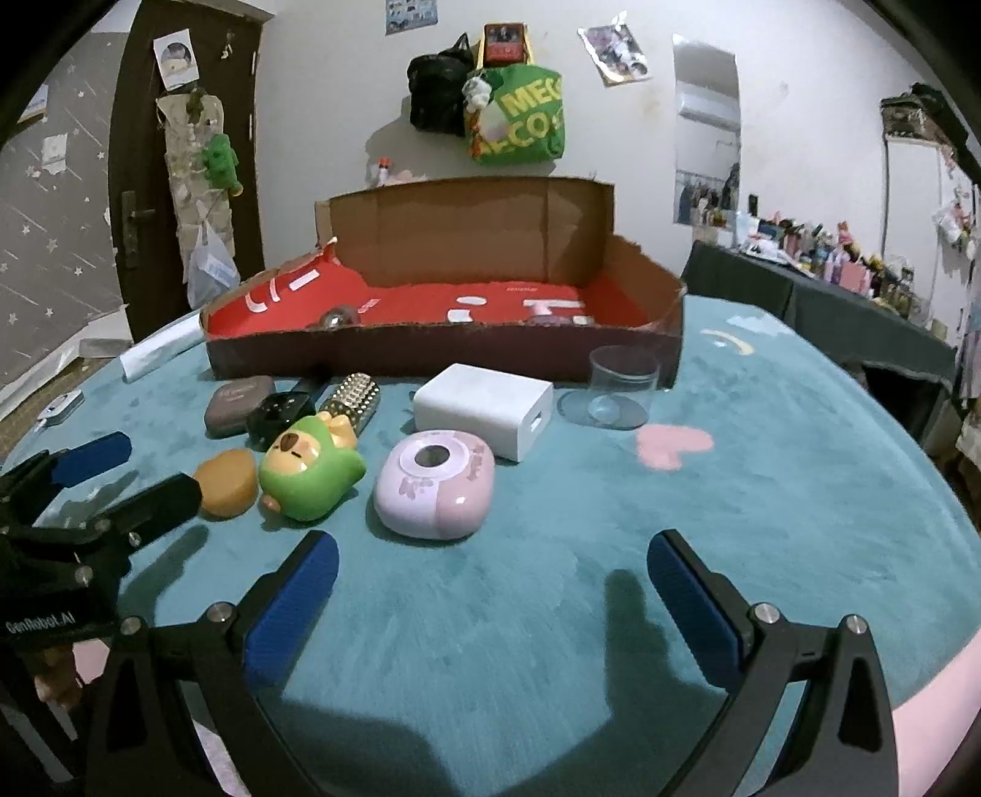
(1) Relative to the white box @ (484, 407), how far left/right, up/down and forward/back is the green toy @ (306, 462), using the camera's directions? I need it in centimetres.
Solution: left by 6.7, down by 2.2, back by 4.1
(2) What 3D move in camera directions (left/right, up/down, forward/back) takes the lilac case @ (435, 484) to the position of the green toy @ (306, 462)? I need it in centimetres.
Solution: left by 5.1, up by 0.6, forward by 0.2
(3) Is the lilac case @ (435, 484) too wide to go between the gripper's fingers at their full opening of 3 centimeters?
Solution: Yes.
